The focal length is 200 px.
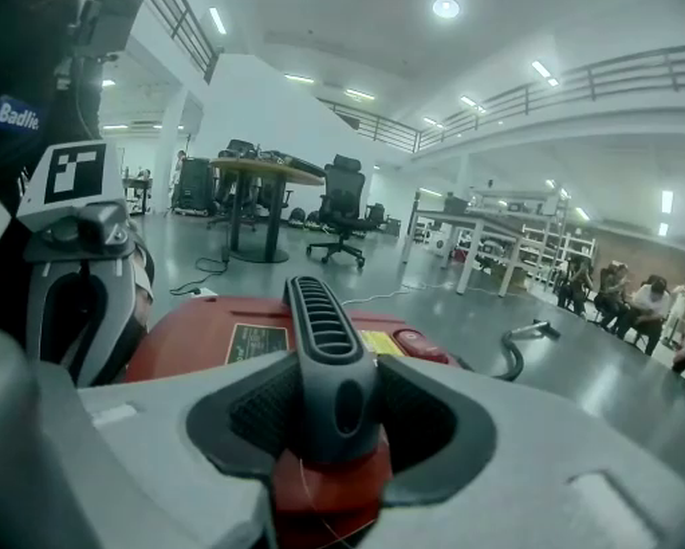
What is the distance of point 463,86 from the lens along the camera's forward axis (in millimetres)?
4131

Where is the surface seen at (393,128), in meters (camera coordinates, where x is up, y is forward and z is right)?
(4.475, 5.181, 1.591)

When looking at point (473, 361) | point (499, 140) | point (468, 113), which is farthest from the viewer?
point (468, 113)

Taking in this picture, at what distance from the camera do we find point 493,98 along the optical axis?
2.675m

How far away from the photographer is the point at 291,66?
5.076 meters

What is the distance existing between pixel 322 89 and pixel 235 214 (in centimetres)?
828.1

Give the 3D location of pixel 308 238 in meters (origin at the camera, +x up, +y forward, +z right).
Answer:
(0.563, 3.109, -0.528)

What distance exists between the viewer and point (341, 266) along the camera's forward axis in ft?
6.353

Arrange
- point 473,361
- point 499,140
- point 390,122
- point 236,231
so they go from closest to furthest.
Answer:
point 473,361
point 236,231
point 499,140
point 390,122

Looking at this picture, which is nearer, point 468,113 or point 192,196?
point 192,196

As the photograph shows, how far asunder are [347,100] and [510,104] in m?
6.389

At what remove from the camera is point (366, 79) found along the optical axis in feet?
17.473

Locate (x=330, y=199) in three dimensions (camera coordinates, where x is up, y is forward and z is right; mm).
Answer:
(767, 1974, -125)

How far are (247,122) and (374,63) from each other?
511.5 cm

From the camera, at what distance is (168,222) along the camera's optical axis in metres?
2.284

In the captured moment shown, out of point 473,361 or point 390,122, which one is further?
point 390,122

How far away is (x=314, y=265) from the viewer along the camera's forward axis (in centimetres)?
179.2

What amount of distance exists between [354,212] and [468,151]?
3.442 metres

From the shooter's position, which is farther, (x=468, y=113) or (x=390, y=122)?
(x=390, y=122)

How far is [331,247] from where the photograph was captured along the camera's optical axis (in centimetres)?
212.4

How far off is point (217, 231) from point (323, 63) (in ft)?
23.417

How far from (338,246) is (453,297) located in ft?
4.027

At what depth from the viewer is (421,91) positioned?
203.16 inches
